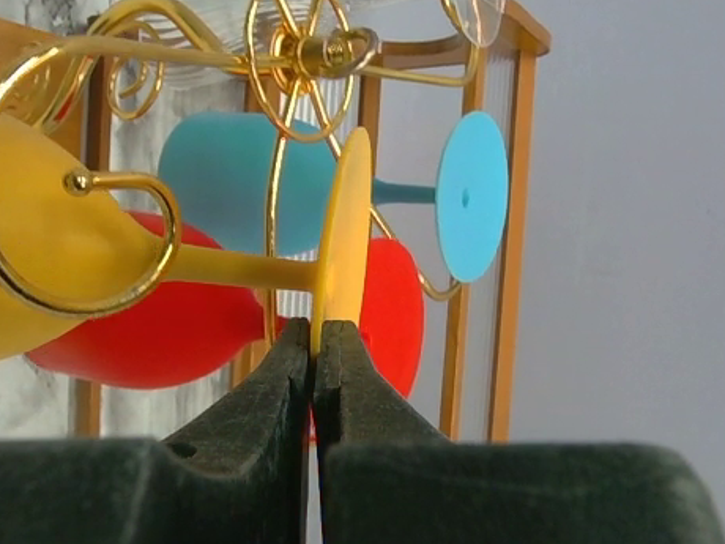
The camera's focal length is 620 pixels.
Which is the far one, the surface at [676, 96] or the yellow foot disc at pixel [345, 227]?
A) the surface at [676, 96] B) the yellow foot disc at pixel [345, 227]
A
